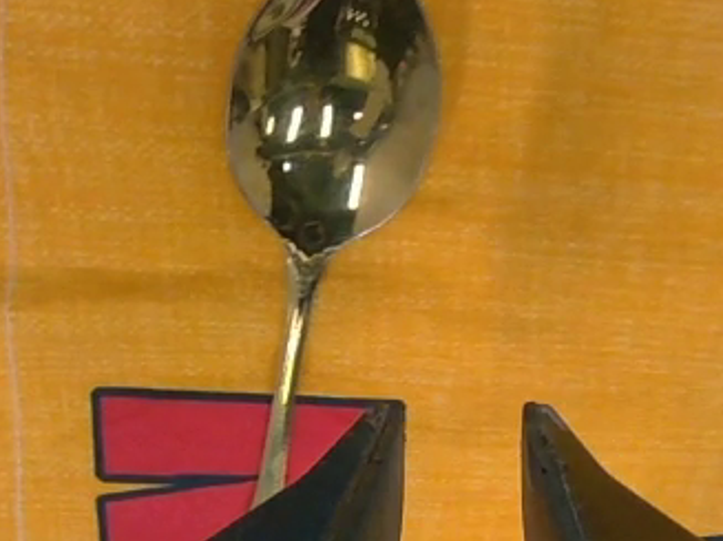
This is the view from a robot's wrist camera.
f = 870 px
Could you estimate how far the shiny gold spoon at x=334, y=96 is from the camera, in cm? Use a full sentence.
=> The distance between the lens and the shiny gold spoon at x=334, y=96 is 16.3 centimetres.
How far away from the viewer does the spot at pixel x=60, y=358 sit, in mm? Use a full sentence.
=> The spot at pixel x=60, y=358 lies at roughly 205 millimetres from the camera.
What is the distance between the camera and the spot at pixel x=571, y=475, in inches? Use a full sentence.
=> In camera coordinates, the spot at pixel x=571, y=475 has a depth of 4.1 inches.
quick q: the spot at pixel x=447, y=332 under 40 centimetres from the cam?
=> Yes
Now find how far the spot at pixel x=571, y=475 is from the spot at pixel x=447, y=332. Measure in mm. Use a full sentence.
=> distance from the spot at pixel x=447, y=332 to the spot at pixel x=571, y=475 is roughly 102 millimetres
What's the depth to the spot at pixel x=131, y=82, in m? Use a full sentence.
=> Measured from the camera, the spot at pixel x=131, y=82 is 0.185 metres away.
